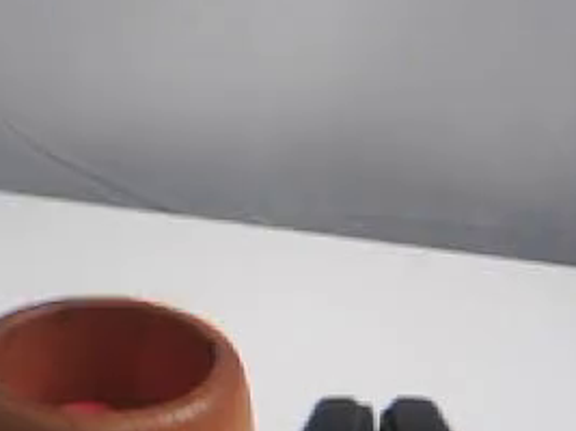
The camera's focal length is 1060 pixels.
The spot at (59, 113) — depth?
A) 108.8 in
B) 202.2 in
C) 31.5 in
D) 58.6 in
C
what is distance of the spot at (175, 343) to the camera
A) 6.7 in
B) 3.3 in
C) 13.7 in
C
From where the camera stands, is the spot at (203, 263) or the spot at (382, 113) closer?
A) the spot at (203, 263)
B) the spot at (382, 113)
A
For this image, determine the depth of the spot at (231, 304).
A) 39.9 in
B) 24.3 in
B
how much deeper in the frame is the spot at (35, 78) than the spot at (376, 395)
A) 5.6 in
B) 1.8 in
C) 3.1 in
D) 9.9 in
D
